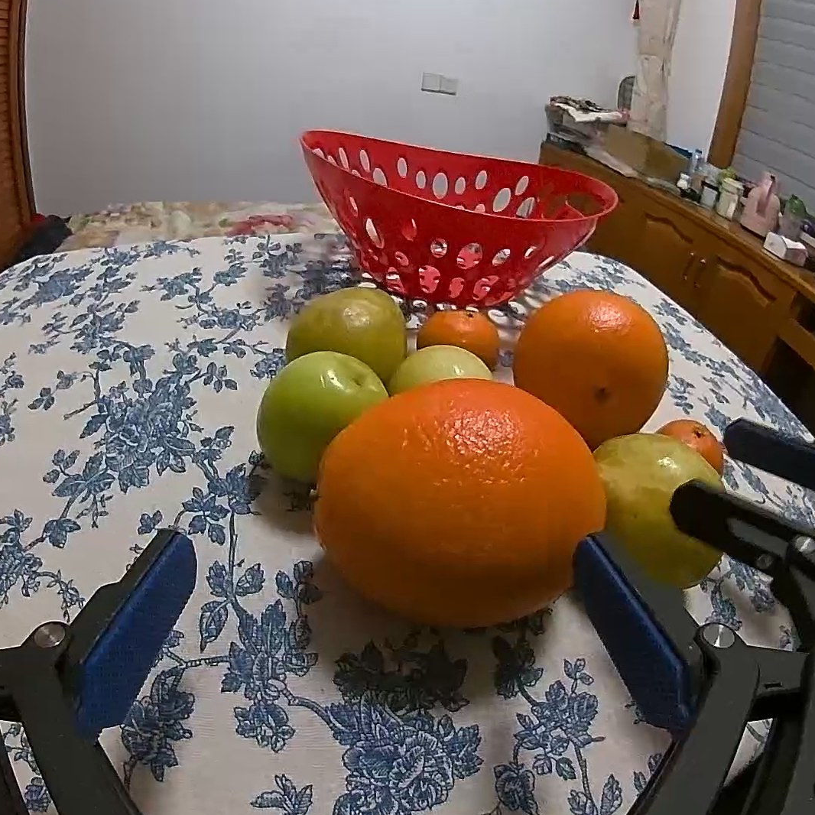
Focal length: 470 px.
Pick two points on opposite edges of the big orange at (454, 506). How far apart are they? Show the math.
Real size ~ 7.3 cm
Edge pixels: (396, 612), (519, 389)
Size in the image = sqrt((519 - 396)**2 + (612 - 389)**2) = 255 px
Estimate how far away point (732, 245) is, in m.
1.10
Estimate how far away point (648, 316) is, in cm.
19.7
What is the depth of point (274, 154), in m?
1.83
